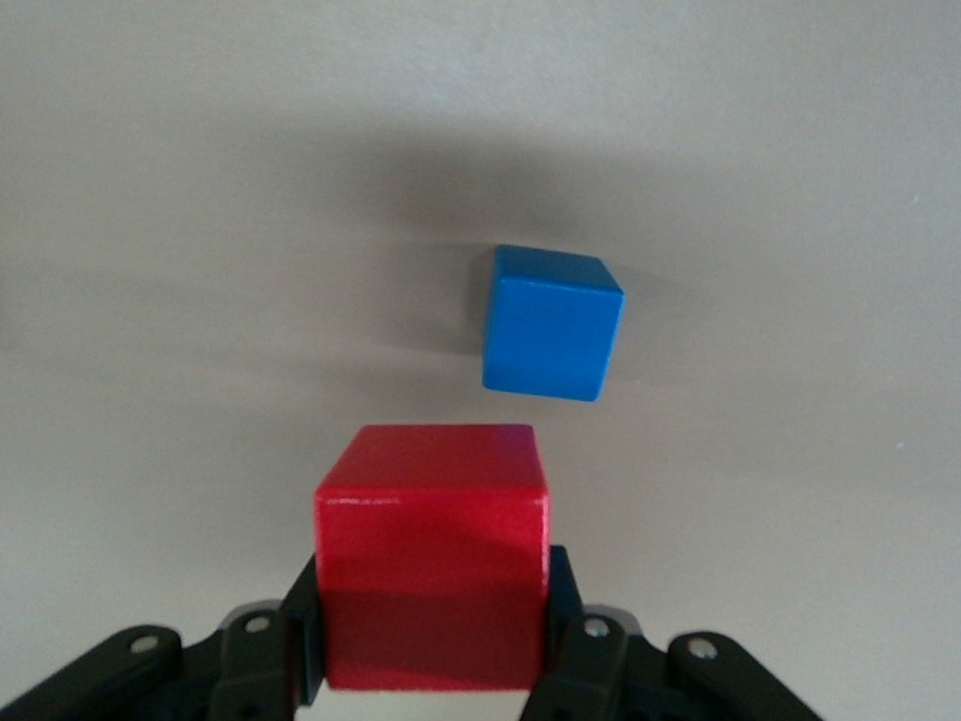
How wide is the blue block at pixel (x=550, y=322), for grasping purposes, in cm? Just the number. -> 5
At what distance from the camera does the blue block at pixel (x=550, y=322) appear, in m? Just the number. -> 0.23
